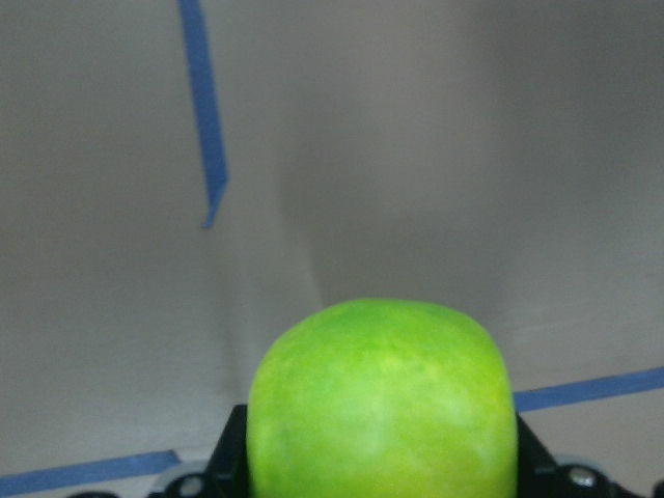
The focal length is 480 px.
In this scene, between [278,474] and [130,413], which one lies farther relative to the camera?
[130,413]

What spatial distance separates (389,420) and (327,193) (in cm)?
10.0

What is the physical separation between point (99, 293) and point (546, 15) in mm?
224

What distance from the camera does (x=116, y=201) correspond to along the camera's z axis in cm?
20.5

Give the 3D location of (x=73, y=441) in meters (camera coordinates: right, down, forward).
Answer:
(-0.117, 0.086, 0.216)

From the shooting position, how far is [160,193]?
205mm

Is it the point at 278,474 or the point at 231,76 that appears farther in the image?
the point at 231,76

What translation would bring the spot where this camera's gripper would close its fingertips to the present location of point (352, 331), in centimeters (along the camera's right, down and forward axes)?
(-0.6, -3.0, 0.1)

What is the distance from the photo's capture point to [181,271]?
209mm

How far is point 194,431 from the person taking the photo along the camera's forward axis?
217 millimetres

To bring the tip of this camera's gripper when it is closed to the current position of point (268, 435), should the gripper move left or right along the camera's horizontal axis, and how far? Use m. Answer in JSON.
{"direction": "left", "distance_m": 0.031}

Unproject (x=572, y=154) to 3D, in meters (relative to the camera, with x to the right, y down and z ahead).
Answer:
(0.102, -0.041, 0.207)

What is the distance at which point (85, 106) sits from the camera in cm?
20.0

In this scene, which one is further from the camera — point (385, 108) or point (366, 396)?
point (385, 108)

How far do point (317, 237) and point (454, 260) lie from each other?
2.39 inches

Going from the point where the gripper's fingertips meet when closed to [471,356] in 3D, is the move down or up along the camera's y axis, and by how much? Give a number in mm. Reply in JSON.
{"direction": "up", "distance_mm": 22}

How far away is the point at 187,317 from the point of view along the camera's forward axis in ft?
0.692

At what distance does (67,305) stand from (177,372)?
0.056m

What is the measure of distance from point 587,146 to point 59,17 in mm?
228

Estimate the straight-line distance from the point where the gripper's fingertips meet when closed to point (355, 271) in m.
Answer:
0.070

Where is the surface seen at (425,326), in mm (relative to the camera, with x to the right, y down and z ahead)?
(31, 26, 165)

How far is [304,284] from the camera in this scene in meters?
0.211

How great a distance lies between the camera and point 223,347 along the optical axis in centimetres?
21.3

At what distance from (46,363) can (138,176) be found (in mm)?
93

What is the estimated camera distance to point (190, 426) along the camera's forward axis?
21.6 centimetres
